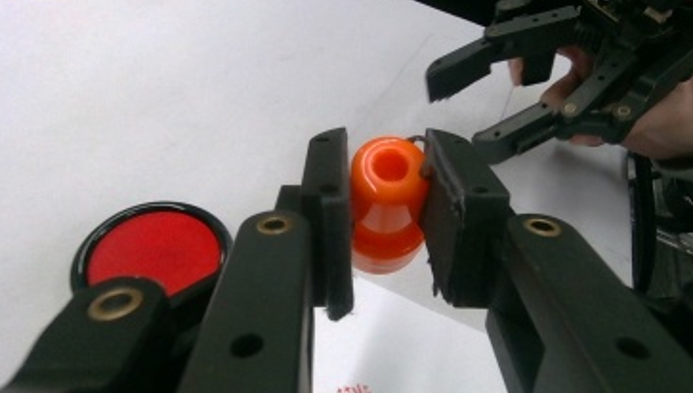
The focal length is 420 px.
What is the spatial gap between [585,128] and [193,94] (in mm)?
241

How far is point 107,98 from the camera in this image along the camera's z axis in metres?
0.270

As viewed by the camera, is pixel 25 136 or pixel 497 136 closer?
pixel 497 136

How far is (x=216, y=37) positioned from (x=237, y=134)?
0.383 ft

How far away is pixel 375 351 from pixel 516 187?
0.160 meters

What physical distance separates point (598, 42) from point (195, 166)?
0.235 meters

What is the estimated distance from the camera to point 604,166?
318mm

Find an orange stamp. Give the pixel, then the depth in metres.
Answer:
(388, 205), 0.100 metres

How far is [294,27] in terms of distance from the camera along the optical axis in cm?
37.2

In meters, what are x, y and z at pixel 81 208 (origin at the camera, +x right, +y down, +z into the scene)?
(-0.135, 0.006, 0.214)

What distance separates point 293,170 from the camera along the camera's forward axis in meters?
0.258

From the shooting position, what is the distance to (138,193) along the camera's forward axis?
0.226 meters

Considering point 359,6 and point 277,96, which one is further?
point 359,6

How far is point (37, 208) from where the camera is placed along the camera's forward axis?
209 mm

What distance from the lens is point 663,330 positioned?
0.170 ft

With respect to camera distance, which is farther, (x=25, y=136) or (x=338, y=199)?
(x=25, y=136)

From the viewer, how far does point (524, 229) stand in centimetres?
7.4

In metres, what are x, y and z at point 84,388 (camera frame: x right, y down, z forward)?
(-0.028, 0.021, 0.045)
